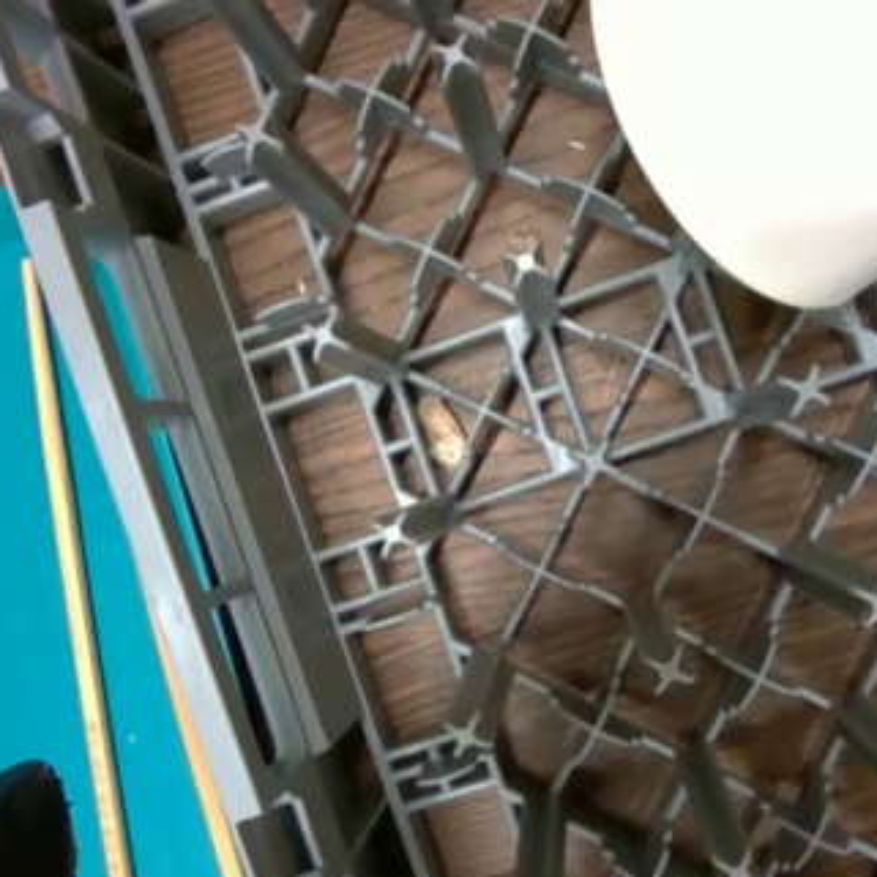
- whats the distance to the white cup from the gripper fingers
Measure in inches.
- The gap is 6.0 inches.
